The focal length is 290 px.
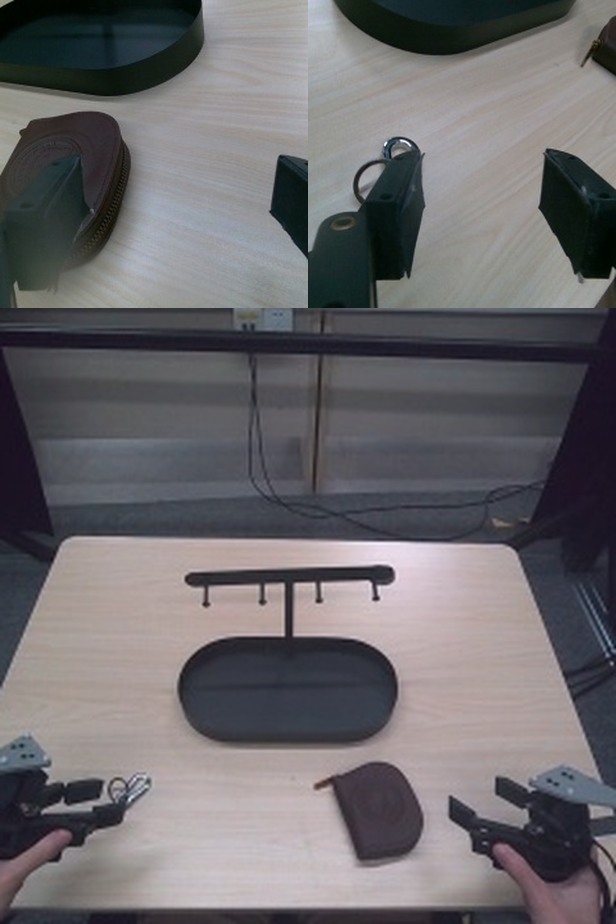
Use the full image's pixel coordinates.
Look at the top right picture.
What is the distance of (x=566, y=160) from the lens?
0.092m

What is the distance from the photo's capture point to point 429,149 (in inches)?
7.36

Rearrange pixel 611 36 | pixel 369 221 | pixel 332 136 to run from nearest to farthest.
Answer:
pixel 369 221 → pixel 332 136 → pixel 611 36

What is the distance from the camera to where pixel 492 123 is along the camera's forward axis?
216mm

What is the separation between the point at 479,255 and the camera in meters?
0.164

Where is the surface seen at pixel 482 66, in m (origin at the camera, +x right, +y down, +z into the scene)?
(0.017, -0.074, 0.242)

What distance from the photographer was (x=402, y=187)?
79 millimetres

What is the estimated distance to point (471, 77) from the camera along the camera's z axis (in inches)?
9.14

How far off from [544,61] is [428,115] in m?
0.140

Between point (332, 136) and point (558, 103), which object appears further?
point (558, 103)

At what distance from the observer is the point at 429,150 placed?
0.187 metres

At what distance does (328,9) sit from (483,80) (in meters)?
0.133

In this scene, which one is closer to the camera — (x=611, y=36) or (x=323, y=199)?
(x=323, y=199)

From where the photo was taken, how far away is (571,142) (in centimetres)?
23.2

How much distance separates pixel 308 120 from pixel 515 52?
0.187 meters

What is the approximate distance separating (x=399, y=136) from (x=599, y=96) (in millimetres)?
198

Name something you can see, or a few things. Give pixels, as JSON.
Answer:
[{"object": "key ring", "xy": [392, 144]}]

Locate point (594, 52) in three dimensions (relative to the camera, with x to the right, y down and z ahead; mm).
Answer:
(136, -105, 296)
